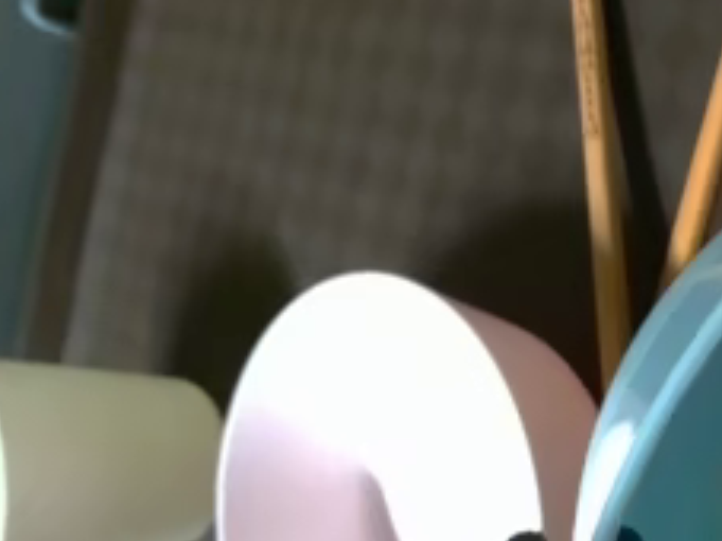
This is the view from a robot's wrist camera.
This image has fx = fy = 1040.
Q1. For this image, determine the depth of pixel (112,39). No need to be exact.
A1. Somewhere near 43 cm.

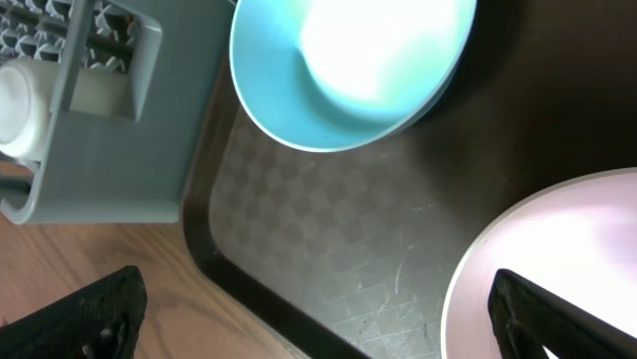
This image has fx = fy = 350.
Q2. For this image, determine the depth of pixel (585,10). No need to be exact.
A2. Somewhere near 15 cm.

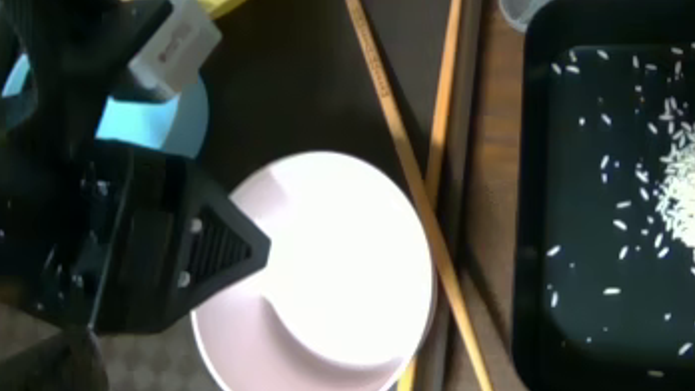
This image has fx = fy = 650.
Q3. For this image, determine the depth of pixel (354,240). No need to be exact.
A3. Somewhere near 33 cm.

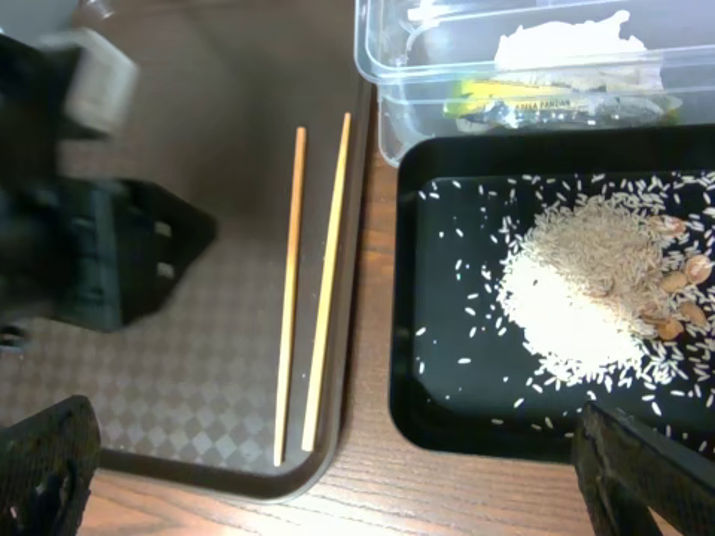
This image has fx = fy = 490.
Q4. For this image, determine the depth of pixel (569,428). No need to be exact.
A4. Somewhere near 29 cm.

